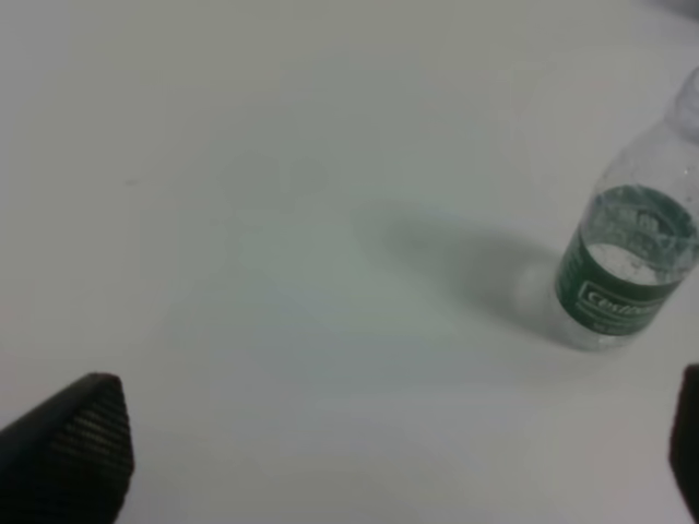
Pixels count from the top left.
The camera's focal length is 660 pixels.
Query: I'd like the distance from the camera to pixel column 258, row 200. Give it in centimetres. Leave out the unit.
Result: 47.0
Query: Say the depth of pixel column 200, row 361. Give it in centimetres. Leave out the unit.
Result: 39.0
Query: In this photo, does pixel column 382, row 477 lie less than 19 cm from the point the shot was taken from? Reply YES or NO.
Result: NO
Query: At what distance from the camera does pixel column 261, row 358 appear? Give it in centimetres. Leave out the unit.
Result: 39.1
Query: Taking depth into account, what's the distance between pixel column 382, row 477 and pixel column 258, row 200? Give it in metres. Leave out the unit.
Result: 0.215
